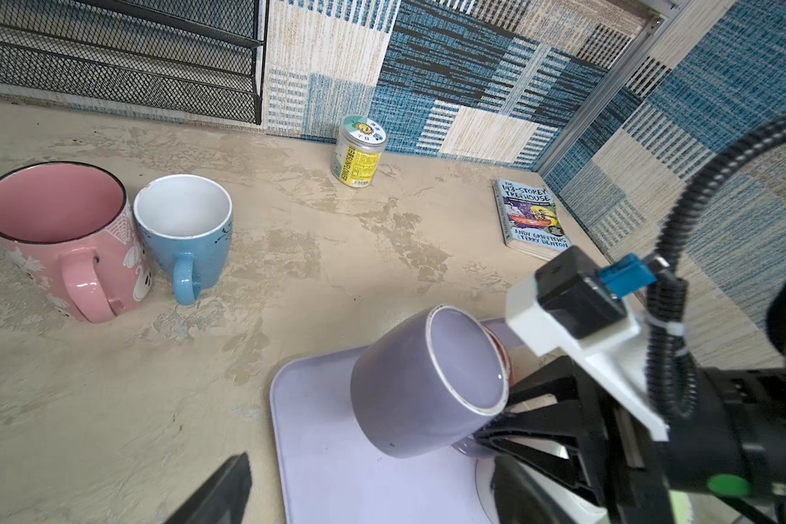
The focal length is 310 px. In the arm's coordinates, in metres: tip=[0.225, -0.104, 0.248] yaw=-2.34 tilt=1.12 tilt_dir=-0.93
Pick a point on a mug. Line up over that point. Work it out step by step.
Mug: at (406, 396)
Where the gripper would land: (287, 486)
Error right in the picture ≈ 0.054 m
Error up in the picture ≈ 0.038 m
Picture right, in the arm's axes = (cos(yaw), sin(yaw)) = (cos(-2.34), sin(-2.34)) = (-0.696, -0.718)
Picture up, in the arm's axes = (-sin(yaw), cos(yaw)) = (0.718, -0.696)
Move = error right × picture right + error up × picture up = 0.054 × (-0.696, -0.718) + 0.038 × (0.718, -0.696) = (-0.010, -0.065) m
Target = tip + move = (0.225, -0.104) + (-0.010, -0.065) = (0.215, -0.169) m
Length of the move = √((-0.010)² + (-0.065)²) = 0.066 m
Lined up already (within 0.02 m)? 0.066 ≥ 0.02, so no
